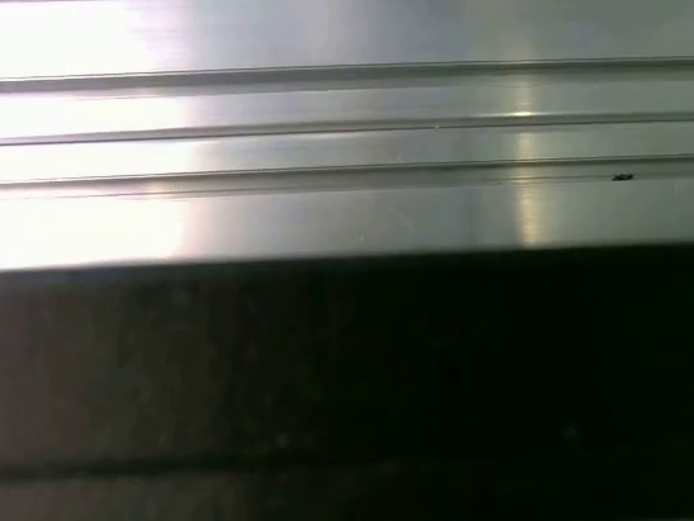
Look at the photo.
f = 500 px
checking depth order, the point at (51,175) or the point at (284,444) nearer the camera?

the point at (284,444)

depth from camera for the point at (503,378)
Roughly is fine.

13 centimetres

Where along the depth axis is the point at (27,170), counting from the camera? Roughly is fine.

20 centimetres

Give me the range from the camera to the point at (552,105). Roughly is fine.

20 centimetres

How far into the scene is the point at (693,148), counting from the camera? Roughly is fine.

20 centimetres

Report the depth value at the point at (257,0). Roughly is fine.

20 centimetres

